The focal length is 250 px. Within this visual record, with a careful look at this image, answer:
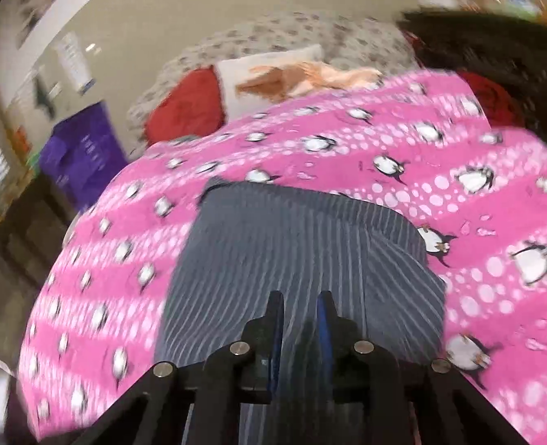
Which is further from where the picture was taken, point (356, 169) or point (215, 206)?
point (356, 169)

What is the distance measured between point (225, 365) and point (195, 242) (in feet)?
0.654

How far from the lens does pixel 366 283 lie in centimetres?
17.0

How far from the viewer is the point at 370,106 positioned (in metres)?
0.414

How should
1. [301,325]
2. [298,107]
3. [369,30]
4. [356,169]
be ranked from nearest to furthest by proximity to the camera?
[301,325], [356,169], [298,107], [369,30]

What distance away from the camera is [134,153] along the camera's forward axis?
1.132m

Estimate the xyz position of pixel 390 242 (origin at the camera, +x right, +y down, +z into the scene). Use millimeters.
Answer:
(95, 16, 191)

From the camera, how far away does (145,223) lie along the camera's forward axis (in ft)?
1.410

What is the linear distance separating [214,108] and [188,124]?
0.392 ft

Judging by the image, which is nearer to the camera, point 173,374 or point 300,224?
point 173,374

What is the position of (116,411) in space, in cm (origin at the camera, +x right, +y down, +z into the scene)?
(-4.6, 5.1, 4.5)

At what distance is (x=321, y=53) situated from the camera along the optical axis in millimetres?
776

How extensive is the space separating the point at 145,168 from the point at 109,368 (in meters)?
0.420

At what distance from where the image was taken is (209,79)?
86.6 cm

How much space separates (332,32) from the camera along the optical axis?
2.530 feet

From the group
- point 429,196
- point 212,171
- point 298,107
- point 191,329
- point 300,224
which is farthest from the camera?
point 298,107

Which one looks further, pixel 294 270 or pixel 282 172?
pixel 282 172

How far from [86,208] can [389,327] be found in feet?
3.105

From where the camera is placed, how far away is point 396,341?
13.3 centimetres

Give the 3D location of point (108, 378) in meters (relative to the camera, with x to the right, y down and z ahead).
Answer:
(-0.216, 0.191, 0.223)

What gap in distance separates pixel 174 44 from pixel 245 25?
0.364 m

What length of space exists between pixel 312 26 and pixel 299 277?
101.6 centimetres

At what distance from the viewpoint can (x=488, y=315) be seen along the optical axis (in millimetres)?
149
